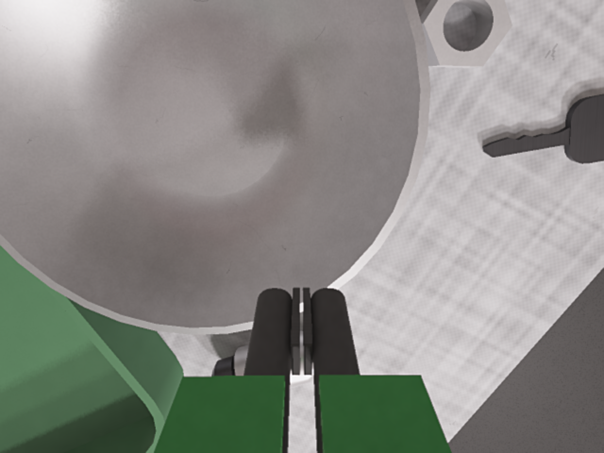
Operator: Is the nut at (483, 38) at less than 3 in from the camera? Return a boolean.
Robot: False
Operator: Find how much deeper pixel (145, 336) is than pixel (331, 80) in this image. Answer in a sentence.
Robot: Pixel (145, 336) is more remote from the camera than pixel (331, 80) by 1.6 in.
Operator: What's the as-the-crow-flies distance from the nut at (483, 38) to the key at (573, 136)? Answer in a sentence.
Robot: The 3D distance between the nut at (483, 38) and the key at (573, 136) comes to 2.2 in.
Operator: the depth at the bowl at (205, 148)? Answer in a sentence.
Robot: The bowl at (205, 148) appears at a camera distance of 6.0 in.
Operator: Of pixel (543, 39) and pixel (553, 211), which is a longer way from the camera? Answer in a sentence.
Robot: When pixel (543, 39) and pixel (553, 211) are compared by camera distance, the farther is pixel (553, 211).
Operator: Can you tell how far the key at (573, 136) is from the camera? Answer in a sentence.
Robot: From the look of it, the key at (573, 136) is 6.0 in from the camera.
